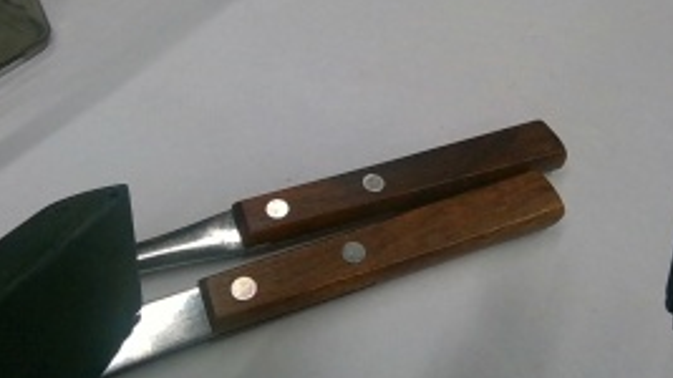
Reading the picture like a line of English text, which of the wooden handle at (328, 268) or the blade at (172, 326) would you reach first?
the blade
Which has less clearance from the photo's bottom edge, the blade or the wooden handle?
the blade
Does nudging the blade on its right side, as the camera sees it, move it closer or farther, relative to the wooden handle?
farther
